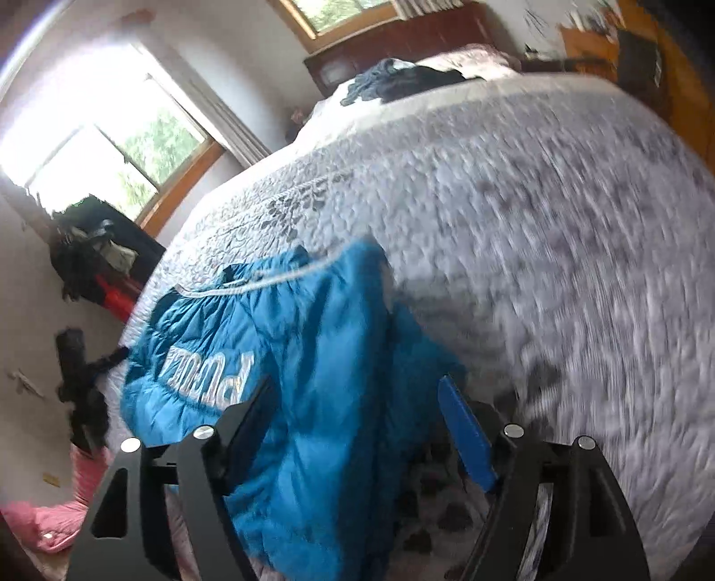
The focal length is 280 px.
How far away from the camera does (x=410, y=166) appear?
337 millimetres

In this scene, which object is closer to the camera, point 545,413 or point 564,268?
point 545,413

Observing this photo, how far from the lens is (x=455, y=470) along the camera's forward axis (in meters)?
0.144

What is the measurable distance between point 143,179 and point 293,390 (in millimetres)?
2119

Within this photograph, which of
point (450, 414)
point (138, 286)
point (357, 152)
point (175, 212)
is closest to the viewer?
point (450, 414)

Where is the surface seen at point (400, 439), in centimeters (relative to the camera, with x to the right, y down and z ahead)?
(2.4, 7.4, 13.8)

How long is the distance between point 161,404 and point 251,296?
0.555ft

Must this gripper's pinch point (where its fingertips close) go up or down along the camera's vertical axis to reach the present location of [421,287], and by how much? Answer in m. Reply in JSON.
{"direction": "up", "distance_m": 0.051}

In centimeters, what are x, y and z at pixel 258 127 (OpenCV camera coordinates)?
(-93.7, -167.5, 207.9)

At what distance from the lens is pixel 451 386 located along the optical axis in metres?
0.103

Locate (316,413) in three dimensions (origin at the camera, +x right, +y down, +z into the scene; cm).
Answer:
(-2.3, 6.1, 14.4)

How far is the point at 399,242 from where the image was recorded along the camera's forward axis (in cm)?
27.2

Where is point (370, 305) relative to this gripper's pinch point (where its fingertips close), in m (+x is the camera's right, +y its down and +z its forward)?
(0.007, -0.036, 0.038)

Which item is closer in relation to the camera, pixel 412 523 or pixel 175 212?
pixel 412 523

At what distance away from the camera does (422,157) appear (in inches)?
13.20

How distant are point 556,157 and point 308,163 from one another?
47.7cm

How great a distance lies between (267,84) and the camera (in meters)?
2.136

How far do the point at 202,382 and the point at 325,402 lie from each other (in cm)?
15.7

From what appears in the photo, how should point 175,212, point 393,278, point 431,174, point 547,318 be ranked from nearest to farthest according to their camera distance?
point 547,318
point 393,278
point 431,174
point 175,212

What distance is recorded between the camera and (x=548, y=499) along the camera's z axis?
0.103 meters

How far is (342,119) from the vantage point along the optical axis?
1.614 meters

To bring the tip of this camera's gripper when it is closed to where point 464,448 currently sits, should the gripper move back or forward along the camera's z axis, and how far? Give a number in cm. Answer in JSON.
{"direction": "back", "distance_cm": 4.8}

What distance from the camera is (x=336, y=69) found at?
1935 mm

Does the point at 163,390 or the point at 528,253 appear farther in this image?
the point at 163,390

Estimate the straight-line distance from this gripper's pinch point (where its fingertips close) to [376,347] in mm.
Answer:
31

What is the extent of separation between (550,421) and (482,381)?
56mm

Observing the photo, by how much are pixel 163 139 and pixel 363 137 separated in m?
2.026
